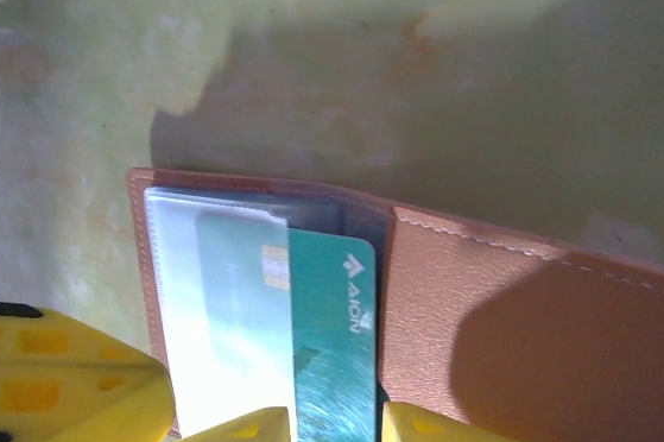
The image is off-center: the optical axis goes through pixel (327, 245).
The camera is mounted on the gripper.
Estimate the offset from the camera to the teal credit card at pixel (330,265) in meters, expressed along x right, y down, z forward.
(0.001, 0.004, 0.100)

